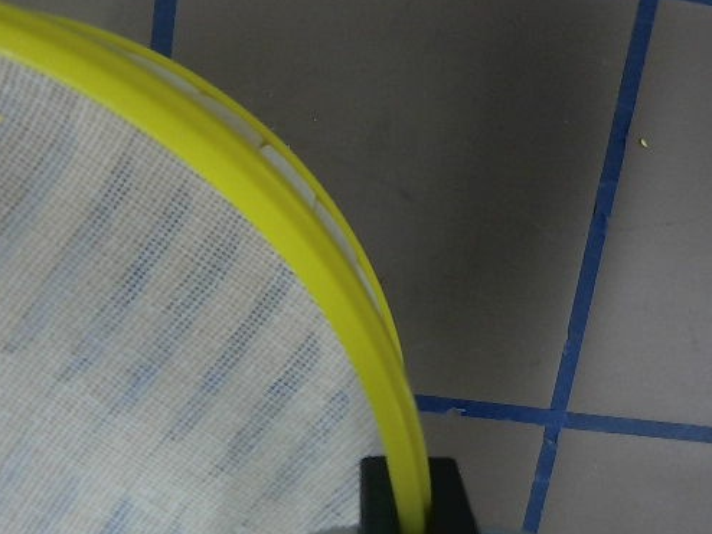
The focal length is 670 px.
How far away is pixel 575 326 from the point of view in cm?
37.1

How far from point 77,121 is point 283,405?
7.6 centimetres

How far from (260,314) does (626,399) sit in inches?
11.84

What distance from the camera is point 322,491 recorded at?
0.499 ft

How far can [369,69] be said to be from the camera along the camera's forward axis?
33.1 cm

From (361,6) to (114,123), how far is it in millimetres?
215

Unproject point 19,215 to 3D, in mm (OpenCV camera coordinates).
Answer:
(-76, -12, 152)

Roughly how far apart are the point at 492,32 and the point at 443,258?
117mm

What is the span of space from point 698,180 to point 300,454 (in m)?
0.30

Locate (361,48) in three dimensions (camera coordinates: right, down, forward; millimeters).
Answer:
(2, -108, 328)

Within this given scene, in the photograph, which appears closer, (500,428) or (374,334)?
(374,334)

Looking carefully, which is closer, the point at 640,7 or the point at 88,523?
the point at 88,523

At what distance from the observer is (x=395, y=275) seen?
0.35 m

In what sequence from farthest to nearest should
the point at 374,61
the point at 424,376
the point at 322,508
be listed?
the point at 424,376
the point at 374,61
the point at 322,508

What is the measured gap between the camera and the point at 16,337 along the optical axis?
0.16 m

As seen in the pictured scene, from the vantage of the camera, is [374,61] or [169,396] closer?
[169,396]

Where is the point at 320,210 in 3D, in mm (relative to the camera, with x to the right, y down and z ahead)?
(-6, -9, 110)

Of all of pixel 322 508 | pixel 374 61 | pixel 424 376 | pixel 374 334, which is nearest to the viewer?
pixel 374 334

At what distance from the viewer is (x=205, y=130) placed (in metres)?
0.10

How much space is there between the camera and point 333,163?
0.34m

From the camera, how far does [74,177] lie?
0.15m

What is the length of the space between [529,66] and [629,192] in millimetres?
86

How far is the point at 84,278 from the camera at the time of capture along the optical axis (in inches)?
6.10
